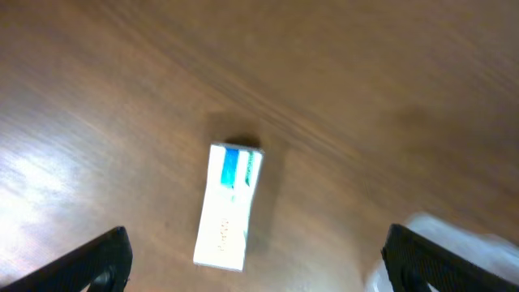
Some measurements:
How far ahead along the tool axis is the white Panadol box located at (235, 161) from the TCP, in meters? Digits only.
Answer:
0.14
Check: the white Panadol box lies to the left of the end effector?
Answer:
yes
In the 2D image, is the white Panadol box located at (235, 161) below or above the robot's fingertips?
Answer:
above
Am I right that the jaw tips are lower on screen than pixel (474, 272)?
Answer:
no
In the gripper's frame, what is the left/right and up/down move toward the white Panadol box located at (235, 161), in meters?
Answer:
0.02 left, 0.05 down
